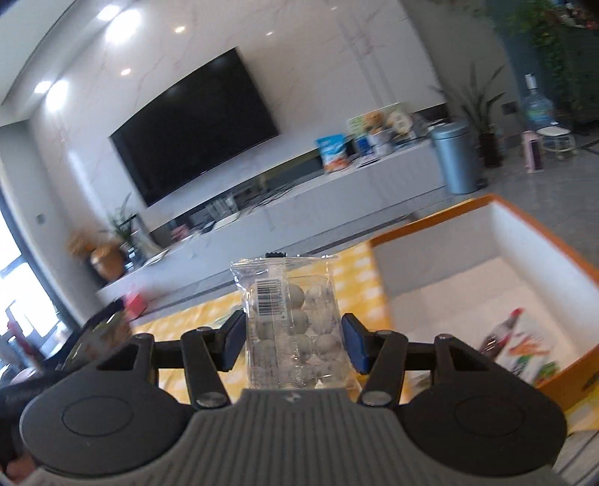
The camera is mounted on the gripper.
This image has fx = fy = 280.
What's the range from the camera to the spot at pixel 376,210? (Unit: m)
1.66 m

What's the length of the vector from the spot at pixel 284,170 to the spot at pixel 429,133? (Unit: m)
0.97 m

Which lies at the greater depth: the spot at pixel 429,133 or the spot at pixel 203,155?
The spot at pixel 203,155

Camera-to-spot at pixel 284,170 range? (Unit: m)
1.85 m

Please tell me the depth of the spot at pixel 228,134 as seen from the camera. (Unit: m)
1.67 m

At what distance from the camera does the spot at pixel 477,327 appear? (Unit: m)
0.29 m

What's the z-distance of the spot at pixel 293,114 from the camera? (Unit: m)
1.66 m

